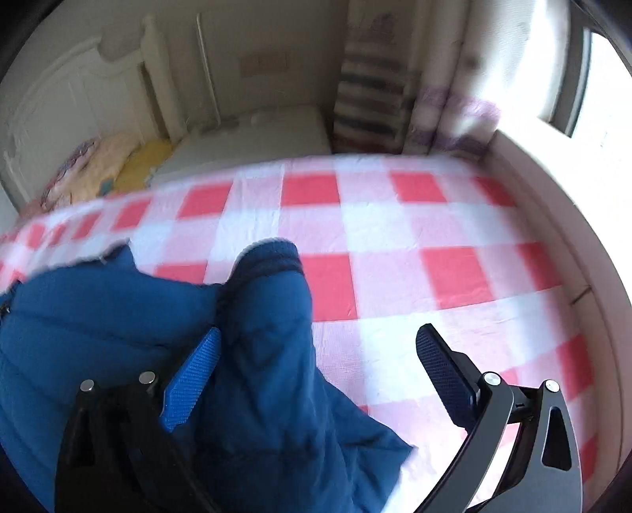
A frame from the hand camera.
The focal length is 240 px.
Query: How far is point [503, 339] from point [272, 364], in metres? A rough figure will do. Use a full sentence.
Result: The vector from point [503, 339] to point [272, 364] has a length of 0.16 metres.
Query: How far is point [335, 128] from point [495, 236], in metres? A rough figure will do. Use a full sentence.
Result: The vector from point [335, 128] to point [495, 236] has a length of 0.56 metres.
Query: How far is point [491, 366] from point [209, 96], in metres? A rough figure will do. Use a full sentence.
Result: The vector from point [491, 366] to point [209, 96] has a length of 1.01 metres.
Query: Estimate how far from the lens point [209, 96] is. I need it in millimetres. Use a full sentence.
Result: In this image, the depth of point [209, 96] is roughly 669 millimetres.
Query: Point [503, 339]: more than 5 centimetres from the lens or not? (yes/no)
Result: Yes.
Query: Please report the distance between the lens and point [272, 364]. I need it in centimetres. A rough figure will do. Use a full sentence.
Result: From the viewpoint of this photo, point [272, 364] is 10 centimetres away.
